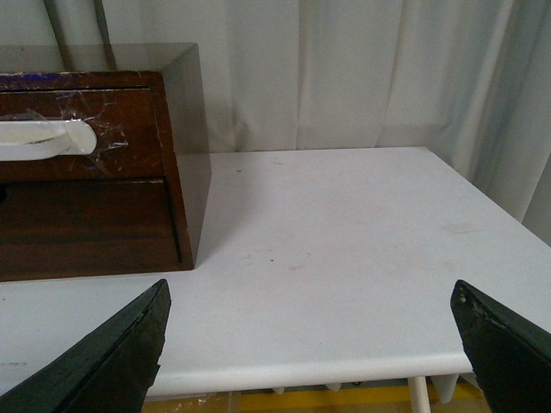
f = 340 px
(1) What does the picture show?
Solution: A dark wooden box-like piece with a white handle sits on a white table, with two black gripper fingers in the foreground.
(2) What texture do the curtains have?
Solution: They have soft vertical folds.
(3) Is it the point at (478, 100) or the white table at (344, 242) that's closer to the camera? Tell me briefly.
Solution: Should be the white table at (344, 242).
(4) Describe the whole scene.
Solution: A white table fills most of the view, with a dark brown wooden cabinet or box with a white handle at its left side. Pale curtains hang behind the table. Two black gripper fingers reach in from the bottom corners, and a bit of yellow is visible below the table's edge.
